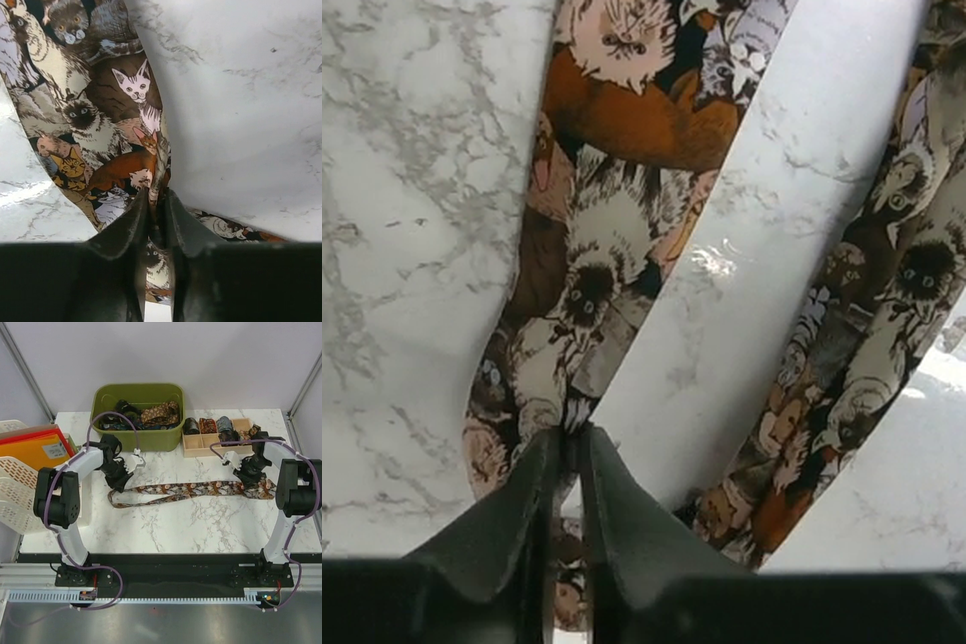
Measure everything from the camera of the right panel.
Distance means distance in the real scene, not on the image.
### From pixel column 686, row 98, how far is pixel column 341, row 511?
Somewhere around 0.136 m.

### What's the length of the vector from pixel column 761, row 485 to pixel column 737, row 426?
About 0.018 m apart.

### How much distance separates the camera from pixel column 686, row 98?
Pixel column 686, row 98 sits about 0.138 m away.

### Give the depth of pixel column 761, row 328 relative to the camera.
About 0.179 m.

### Estimate the distance between the camera and pixel column 737, row 426.
About 0.192 m from the camera.

### Is pixel column 761, row 485 or pixel column 502, row 388 the nearer one?
Pixel column 502, row 388, I think.

### Could you estimate how far pixel column 341, row 511 is from the camera?
It's about 0.172 m away.

### How far does the camera sit from pixel column 491, row 340?
Depth: 0.159 m.

